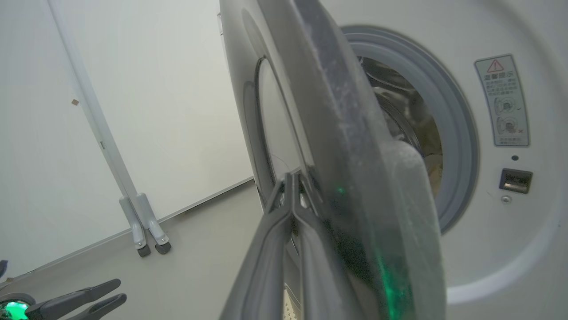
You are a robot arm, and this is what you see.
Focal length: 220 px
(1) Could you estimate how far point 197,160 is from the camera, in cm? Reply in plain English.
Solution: Seen from the camera, point 197,160 lies at a depth of 111.2 cm.
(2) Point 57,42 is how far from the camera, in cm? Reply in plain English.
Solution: The camera is separated from point 57,42 by 77.5 cm.
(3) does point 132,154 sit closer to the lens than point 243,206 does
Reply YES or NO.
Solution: YES
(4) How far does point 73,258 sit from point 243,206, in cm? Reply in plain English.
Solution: From point 243,206 to point 73,258 it is 84.1 cm.
